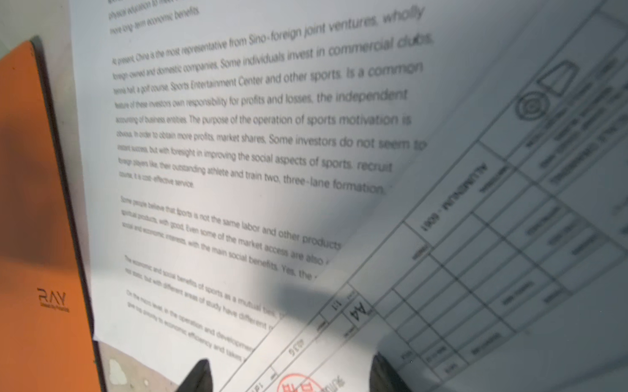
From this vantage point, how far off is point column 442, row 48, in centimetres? About 7.9 centimetres
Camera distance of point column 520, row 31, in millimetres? About 73 millimetres
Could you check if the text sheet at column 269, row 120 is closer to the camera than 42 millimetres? No
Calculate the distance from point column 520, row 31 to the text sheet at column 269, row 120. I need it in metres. About 0.070 metres
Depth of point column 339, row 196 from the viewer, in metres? About 0.094 metres
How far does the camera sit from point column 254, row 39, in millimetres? About 99 millimetres
